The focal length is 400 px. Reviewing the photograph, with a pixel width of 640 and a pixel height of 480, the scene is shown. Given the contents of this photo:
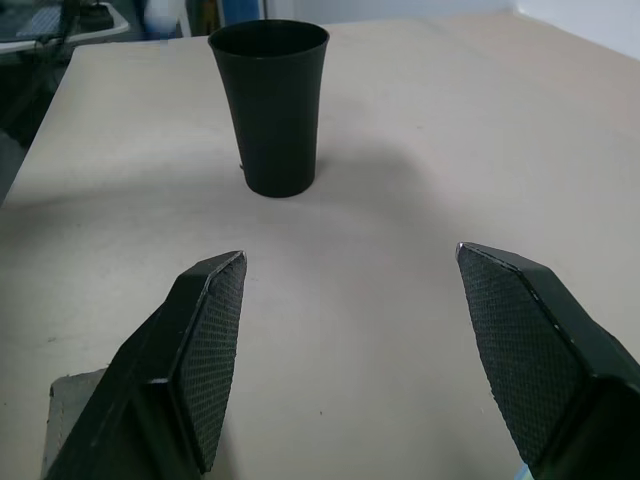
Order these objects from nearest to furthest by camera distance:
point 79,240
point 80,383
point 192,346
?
point 192,346
point 80,383
point 79,240

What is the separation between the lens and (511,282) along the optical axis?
0.253 ft

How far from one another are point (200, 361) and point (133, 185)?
31.1cm

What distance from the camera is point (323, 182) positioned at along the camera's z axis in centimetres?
33.7

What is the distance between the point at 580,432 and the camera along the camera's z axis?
0.06 meters

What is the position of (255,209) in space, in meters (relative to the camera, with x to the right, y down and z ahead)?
(-0.046, -0.024, 0.311)

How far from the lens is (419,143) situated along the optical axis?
38.1cm

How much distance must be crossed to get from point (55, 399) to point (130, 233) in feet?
0.49

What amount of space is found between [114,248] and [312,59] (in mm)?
190

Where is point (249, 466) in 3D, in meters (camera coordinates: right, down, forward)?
(-0.028, 0.099, 0.171)

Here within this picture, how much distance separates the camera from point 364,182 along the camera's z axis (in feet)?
1.10

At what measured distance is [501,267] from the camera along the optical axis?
0.08 m

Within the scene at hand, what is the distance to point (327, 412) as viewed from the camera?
18.7 centimetres

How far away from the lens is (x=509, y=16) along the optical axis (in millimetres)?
755

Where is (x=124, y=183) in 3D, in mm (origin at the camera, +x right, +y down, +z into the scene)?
(-165, -49, 342)

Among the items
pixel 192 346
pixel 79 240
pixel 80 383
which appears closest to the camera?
pixel 192 346

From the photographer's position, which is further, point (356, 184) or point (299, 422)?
point (356, 184)

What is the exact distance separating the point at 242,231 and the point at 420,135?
0.21 metres

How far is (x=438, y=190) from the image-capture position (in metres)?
0.33

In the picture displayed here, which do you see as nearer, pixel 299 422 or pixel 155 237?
pixel 299 422

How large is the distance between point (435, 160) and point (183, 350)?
0.34 meters

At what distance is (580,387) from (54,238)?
0.33 m
